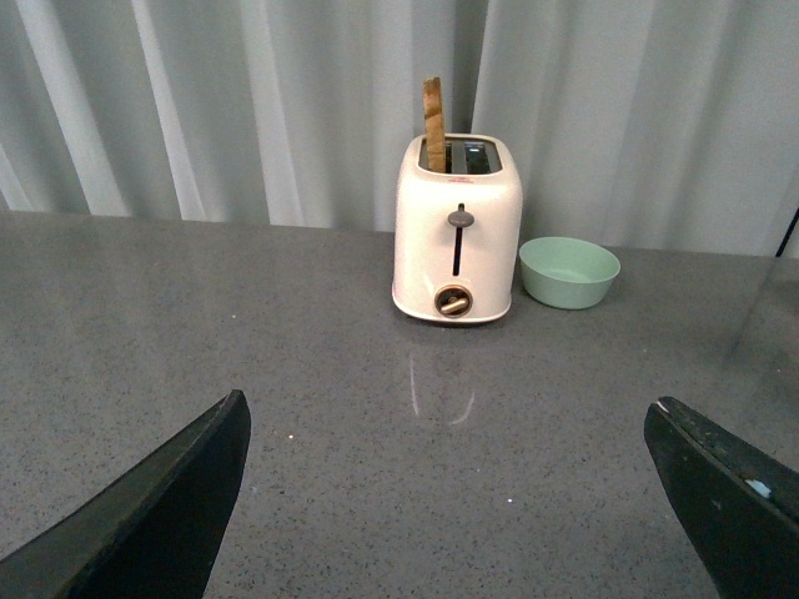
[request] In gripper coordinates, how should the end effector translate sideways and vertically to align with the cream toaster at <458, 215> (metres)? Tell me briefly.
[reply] Go 0.047 metres to the right and 0.087 metres down.
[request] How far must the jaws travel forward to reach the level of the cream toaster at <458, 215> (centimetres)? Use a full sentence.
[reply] For the fingertips to be even with the cream toaster at <458, 215>, the arm must advance 36.2 centimetres.
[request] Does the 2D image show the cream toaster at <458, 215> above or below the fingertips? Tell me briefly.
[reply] In the 2D image, the cream toaster at <458, 215> is above the fingertips.
